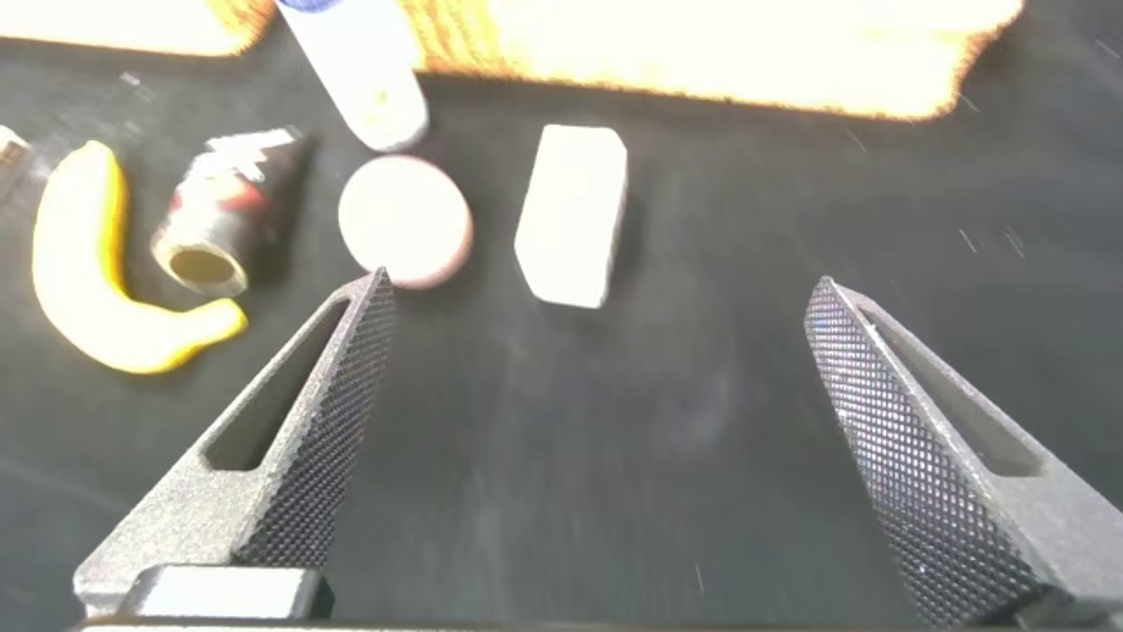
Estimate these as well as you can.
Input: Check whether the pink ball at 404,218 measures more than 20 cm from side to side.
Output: No.
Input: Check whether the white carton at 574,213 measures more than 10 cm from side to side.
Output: No.
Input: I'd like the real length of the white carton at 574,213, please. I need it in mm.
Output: About 96 mm.
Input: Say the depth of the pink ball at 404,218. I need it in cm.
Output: About 29.5 cm.
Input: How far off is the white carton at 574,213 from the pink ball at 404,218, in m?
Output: About 0.088 m.
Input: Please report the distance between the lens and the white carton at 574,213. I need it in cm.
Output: About 28.5 cm.
